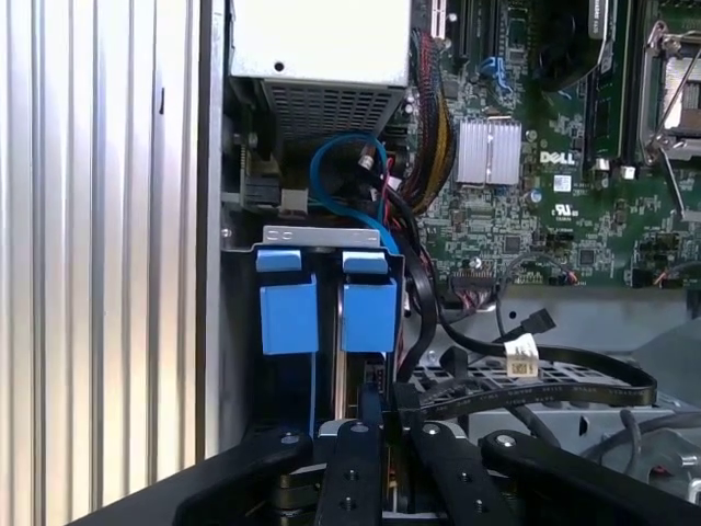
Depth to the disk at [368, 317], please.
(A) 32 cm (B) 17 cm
(B)
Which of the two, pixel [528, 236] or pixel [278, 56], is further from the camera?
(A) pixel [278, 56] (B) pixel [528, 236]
(B)
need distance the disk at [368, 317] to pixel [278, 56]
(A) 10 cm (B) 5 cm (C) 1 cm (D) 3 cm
(A)
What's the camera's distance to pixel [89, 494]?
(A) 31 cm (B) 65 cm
(A)
